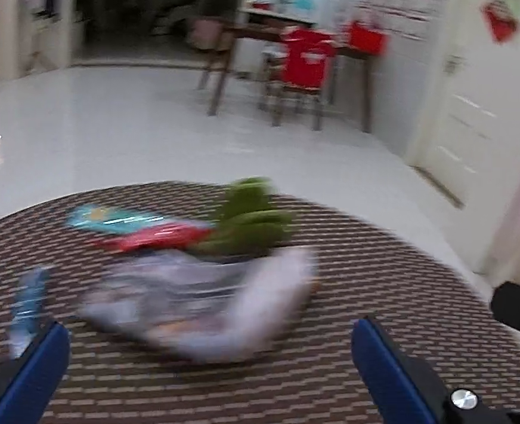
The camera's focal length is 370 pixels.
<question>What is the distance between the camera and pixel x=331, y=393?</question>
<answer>0.7 feet</answer>
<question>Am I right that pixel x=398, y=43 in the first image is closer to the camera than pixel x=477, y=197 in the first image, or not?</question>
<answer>no</answer>
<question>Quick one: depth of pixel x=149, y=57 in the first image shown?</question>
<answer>13.6 feet</answer>
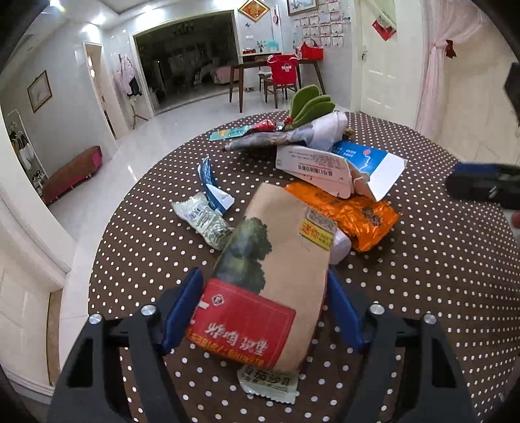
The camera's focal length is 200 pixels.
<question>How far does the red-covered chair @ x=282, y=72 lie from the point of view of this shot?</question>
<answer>6.9 feet</answer>
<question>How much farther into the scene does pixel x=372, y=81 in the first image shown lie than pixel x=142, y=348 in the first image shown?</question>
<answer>9.5 feet</answer>
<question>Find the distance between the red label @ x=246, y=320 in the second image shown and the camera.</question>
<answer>0.3 feet</answer>
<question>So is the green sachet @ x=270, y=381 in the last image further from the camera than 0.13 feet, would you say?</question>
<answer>yes</answer>
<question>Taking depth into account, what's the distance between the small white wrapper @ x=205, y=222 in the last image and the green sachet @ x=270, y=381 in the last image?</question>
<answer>0.4 feet</answer>
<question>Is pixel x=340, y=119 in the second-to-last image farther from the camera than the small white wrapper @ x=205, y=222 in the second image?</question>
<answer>yes</answer>
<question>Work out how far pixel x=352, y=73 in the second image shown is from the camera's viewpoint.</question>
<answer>6.4 feet</answer>
